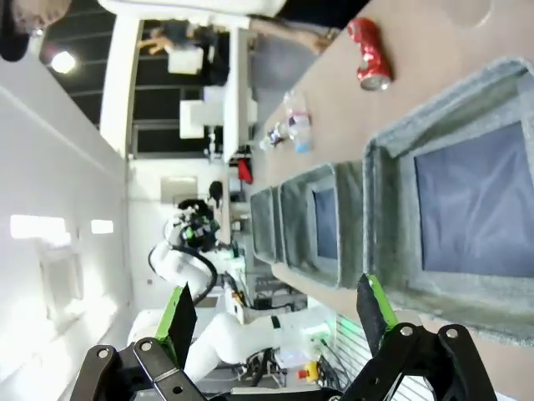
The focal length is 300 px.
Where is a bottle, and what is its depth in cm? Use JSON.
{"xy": [299, 124], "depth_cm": 73.8}
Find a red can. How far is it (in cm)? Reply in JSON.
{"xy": [373, 75], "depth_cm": 41.4}
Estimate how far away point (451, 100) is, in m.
0.243
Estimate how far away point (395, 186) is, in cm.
41.7
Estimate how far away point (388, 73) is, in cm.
41.4
